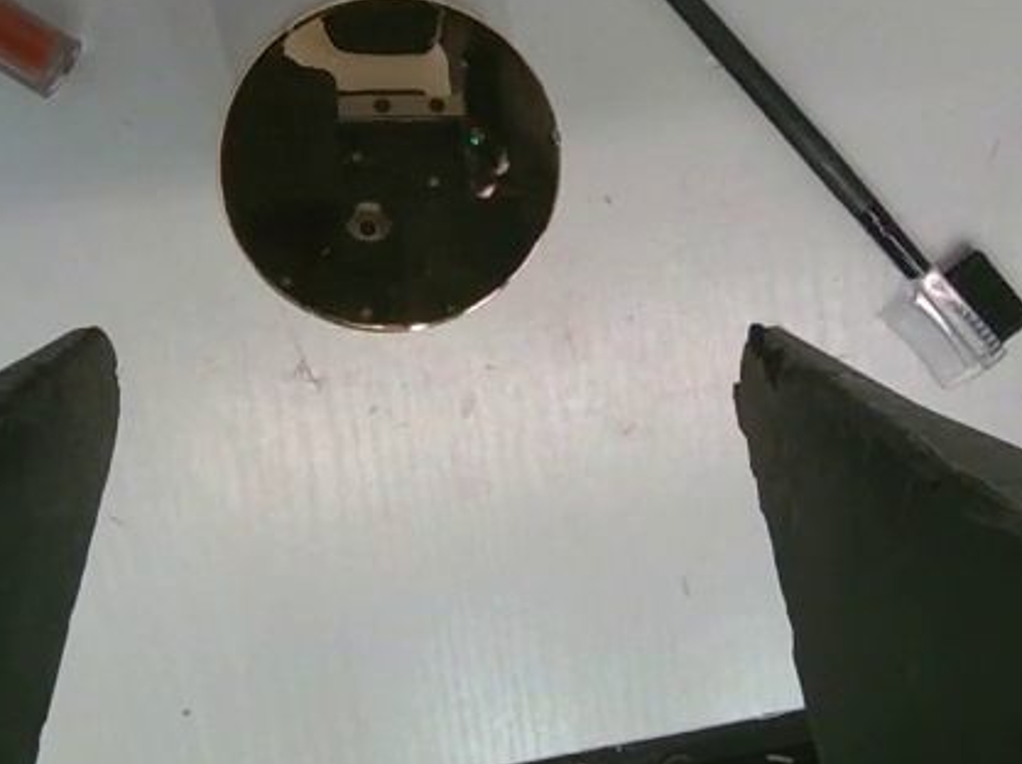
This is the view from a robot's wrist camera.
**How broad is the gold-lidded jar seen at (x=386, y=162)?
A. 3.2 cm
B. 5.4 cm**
B

